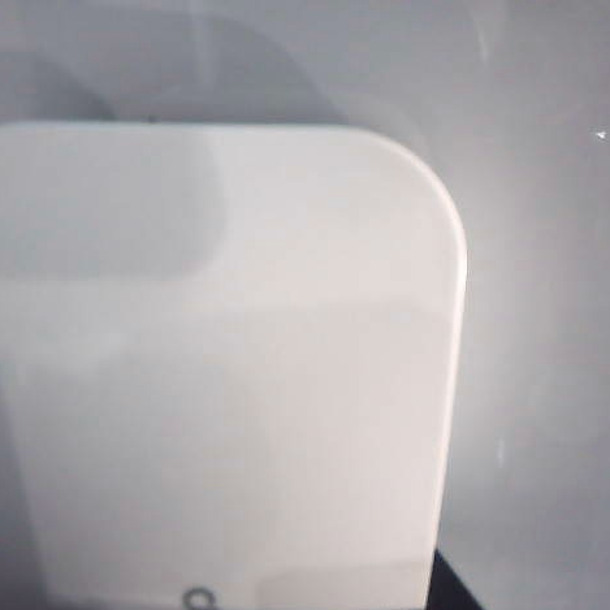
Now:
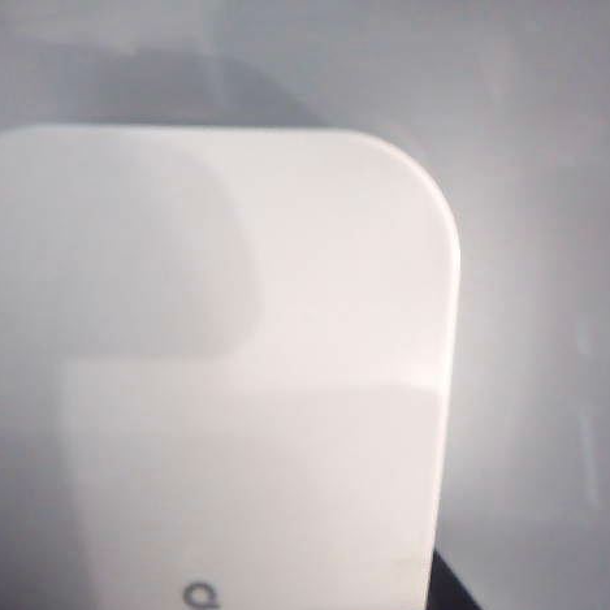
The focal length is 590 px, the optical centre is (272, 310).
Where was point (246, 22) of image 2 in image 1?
out of view
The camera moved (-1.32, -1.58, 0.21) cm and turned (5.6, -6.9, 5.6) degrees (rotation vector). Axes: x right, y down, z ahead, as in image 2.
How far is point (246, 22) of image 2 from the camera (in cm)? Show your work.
Same point in image 1: out of view, so can't triangulate
Estimated depth ≈ 12.9 cm
